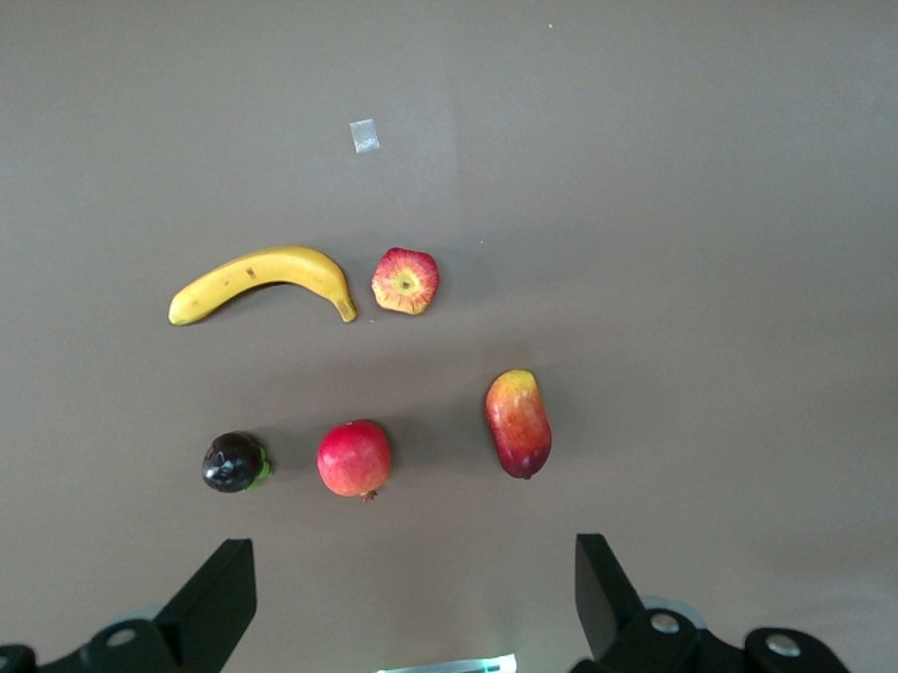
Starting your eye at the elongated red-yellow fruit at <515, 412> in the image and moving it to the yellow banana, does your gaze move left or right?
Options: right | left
left
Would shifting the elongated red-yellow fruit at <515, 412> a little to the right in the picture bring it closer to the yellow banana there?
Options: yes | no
no
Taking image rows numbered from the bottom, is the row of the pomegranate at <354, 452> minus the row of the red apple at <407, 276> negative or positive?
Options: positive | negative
negative
